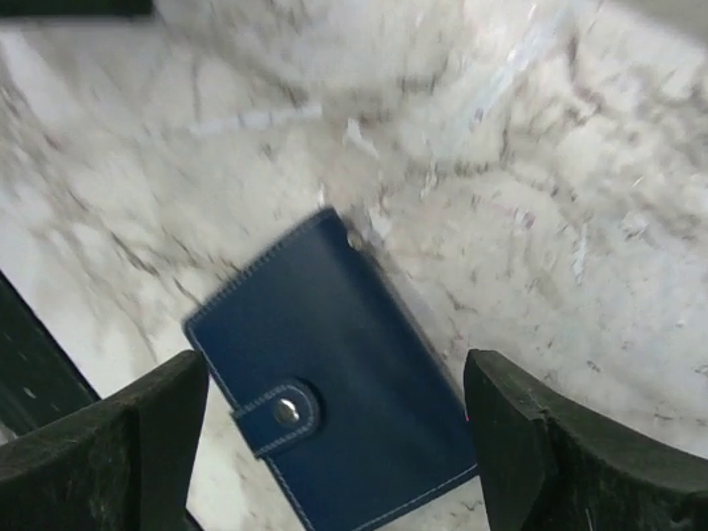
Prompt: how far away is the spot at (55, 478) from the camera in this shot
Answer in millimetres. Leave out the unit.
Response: 73

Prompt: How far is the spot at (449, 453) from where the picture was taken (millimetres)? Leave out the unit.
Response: 186

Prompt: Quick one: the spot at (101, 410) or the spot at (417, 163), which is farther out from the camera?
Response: spot at (417, 163)

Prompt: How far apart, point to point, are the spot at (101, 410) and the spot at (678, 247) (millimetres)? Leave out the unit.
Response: 163

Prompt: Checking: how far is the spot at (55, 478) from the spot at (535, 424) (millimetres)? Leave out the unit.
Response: 71

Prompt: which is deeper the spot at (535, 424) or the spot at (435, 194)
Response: spot at (435, 194)

